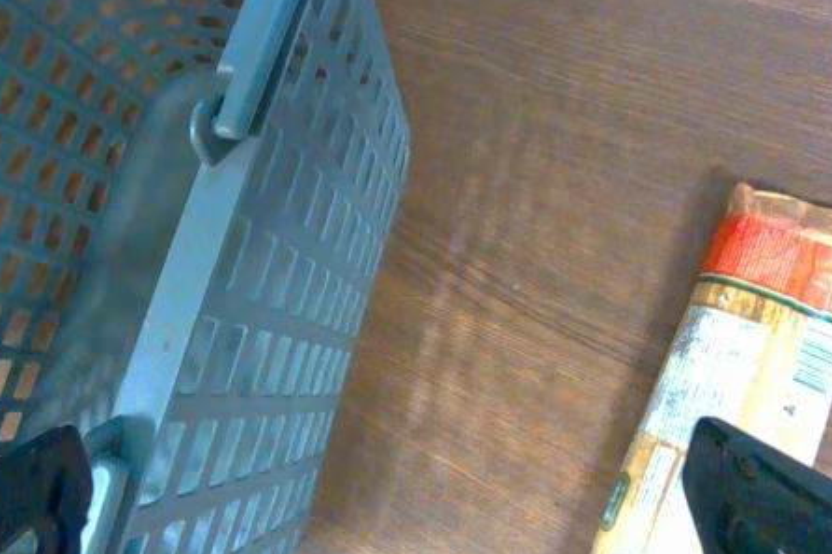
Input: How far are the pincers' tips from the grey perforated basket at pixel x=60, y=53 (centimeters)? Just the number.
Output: 41
